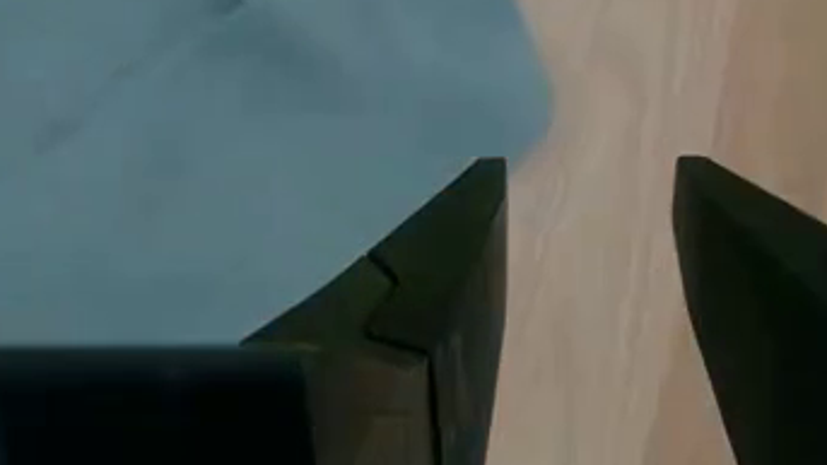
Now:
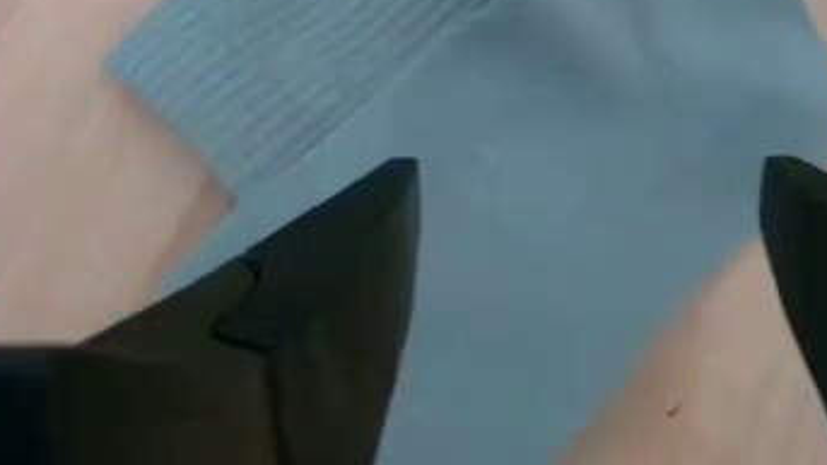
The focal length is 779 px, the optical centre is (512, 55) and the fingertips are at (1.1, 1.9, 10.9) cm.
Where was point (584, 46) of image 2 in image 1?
[318, 50]
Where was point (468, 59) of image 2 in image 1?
[208, 59]
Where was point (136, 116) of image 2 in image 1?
out of view
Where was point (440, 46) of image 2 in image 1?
[181, 48]
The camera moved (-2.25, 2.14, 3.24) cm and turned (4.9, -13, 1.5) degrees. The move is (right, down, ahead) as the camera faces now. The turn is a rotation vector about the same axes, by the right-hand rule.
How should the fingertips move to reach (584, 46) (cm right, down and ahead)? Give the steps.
In image 1: (318, 50)
Lens distortion: small
Corrected for the turn = (318, 50) rotated by (-4.9, 13, -1.5) degrees = (499, 119)
Parallax in x = 499 - 584 = -85 px
Pixels from centre = 499 - 512 = -13 px
Depth = (focal length * move right - pixels from centre * move ahead) / parallax = (779 * (-2.25) - (-13) * 3.24) / (-85) = (-1752.75 - (-42.12)) / (-85) = -1710.63 / (-85) = 20.1 cm
Right of the camera = (x - centre x) * depth / focal length = (584 - 512) * 20.1 / 779 = 1.9 cm
Down from the camera = (y - centre y) * depth / focal length = (46 - 55) * 20.1 / 779 = -0.2 cm
Offset = (right, down, depth) - fingertips = (1.9, -0.2, 20.1) - (1.1, 1.9, 10.9) = (0.8, -2.1, 9.2) cm
Between the fingers? no
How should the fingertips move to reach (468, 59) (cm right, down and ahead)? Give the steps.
In image 1: (208, 59)
Lens distortion: small
Corrected for the turn = (208, 59) rotated by (-4.9, 13, -1.5) degrees = (398, 129)
Parallax in x = 398 - 468 = -70 px
Pixels from centre = 398 - 512 = -114 px
Depth = (focal length * move right - pixels from centre * move ahead) / parallax = (779 * (-2.25) - (-114) * 3.24) / (-70) = (-1752.75 - (-369.36)) / (-70) = -1383.39 / (-70) = 19.8 cm
Right of the camera = (x - centre x) * depth / focal length = (468 - 512) * 19.8 / 779 = -1.1 cm
Down from the camera = (y - centre y) * depth / focal length = (59 - 55) * 19.8 / 779 = 0.1 cm
Offset = (right, down, depth) - fingertips = (-1.1, 0.1, 19.8) - (1.1, 1.9, 10.9) = (-2.2, -1.8, 8.9) cm
Between the fingers? no
